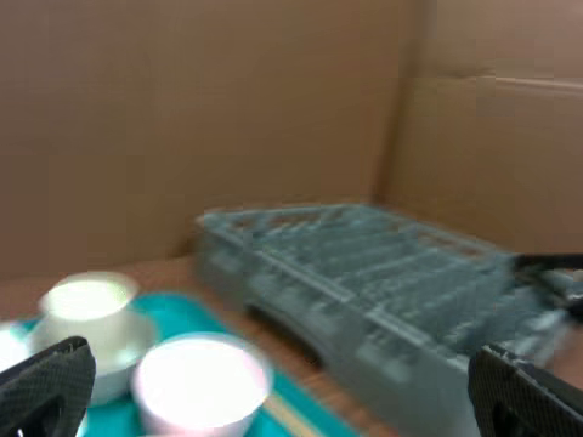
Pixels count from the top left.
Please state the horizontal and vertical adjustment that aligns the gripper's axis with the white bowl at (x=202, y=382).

Shift it 8.2cm left and 25.0cm down.

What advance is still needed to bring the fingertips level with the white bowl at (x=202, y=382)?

21.3cm in the pointing direction.

